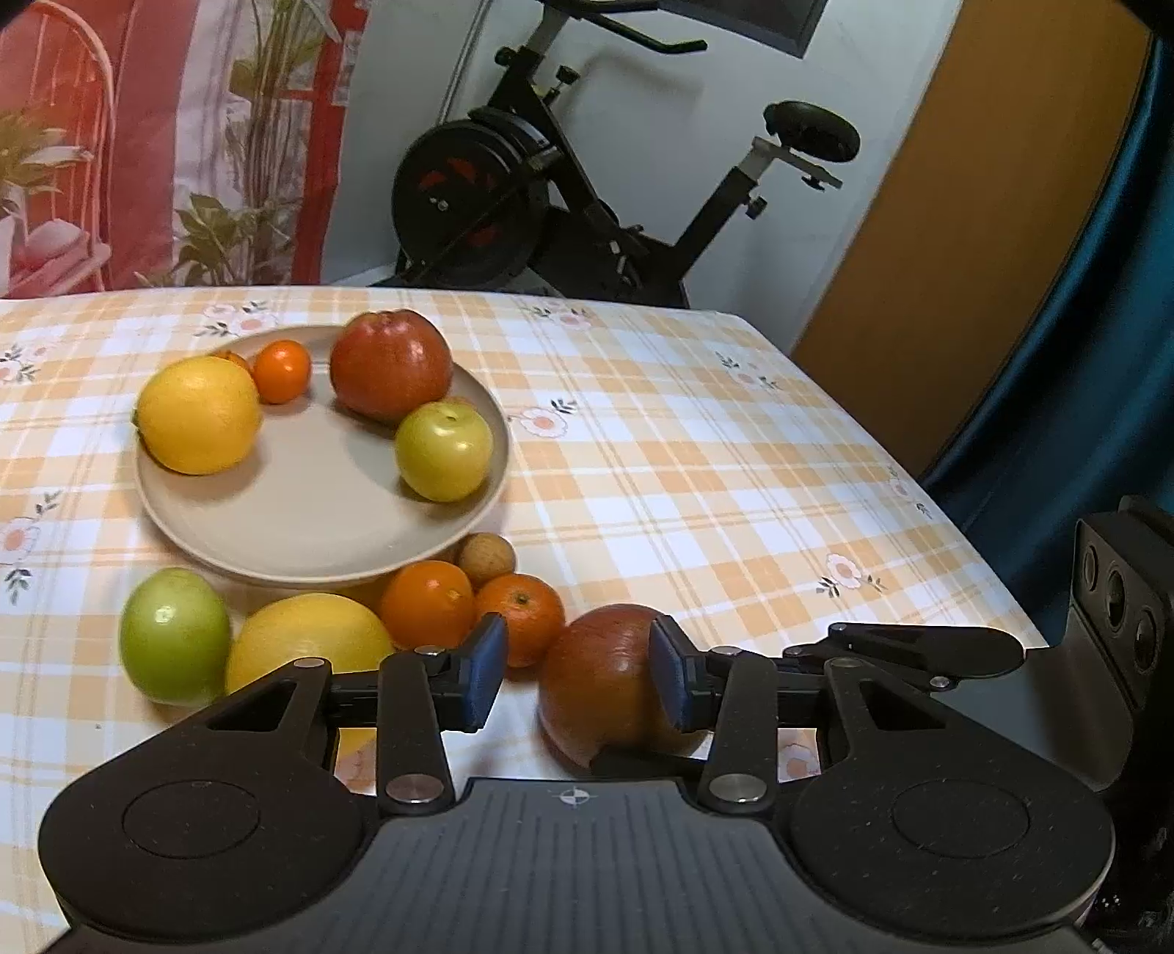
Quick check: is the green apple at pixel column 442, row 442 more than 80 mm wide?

No

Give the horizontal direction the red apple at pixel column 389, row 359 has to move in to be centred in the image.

Right

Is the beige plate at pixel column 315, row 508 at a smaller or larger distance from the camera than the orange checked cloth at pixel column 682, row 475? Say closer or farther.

Closer

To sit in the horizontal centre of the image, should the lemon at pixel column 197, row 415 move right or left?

Right

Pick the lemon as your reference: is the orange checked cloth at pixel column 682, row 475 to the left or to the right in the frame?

Right

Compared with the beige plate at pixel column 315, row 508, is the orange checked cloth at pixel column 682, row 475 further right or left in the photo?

Right

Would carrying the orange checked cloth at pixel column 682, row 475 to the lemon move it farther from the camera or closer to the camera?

Closer

